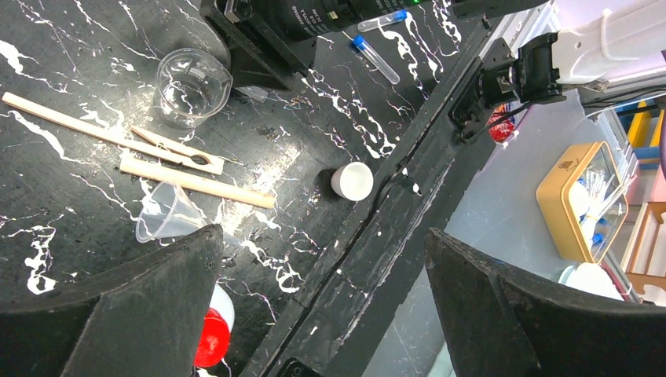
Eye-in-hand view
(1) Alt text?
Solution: Robot grippers above a dark marble-patterned table with clear containers, wooden sticks and a small white round object.
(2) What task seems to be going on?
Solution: Robot arm handling a clear container
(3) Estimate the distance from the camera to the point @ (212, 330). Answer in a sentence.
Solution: The range from the camera to the point @ (212, 330) is 0.217 meters.
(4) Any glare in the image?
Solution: Yes, on the dark tabletop
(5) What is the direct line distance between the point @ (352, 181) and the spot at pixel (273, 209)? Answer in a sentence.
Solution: The distance separating the point @ (352, 181) and the spot at pixel (273, 209) is roughly 0.096 meters.
